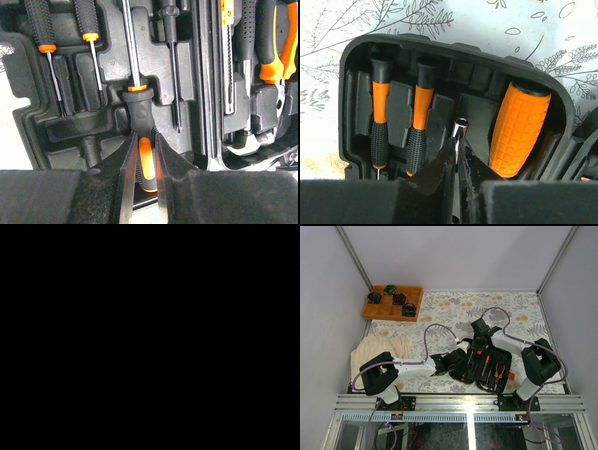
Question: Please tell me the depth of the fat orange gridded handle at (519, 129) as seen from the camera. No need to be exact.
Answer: 0.13 m

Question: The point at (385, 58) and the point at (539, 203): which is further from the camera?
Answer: the point at (385, 58)

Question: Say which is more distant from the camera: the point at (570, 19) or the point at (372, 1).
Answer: the point at (372, 1)

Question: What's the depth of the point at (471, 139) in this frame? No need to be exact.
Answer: 0.16 m

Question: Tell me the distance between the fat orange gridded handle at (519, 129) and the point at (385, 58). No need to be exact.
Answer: 0.09 m

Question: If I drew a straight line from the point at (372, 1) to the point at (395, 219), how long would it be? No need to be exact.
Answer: 0.15 m

